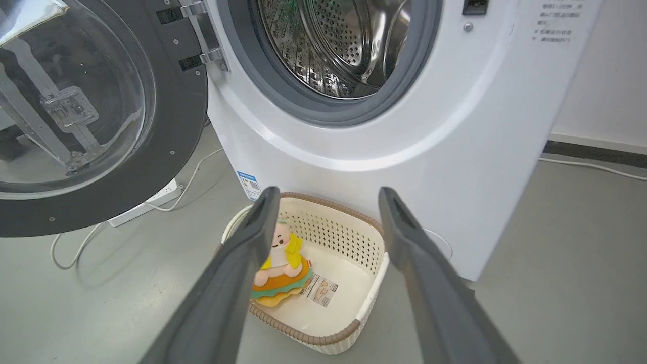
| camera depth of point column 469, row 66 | 27.1 centimeters |
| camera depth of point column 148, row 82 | 39.6 centimeters |
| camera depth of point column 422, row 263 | 7.4 centimeters |
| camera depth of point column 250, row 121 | 51.6 centimeters |
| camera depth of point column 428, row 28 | 27.1 centimeters |
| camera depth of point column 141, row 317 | 55.5 centimeters |
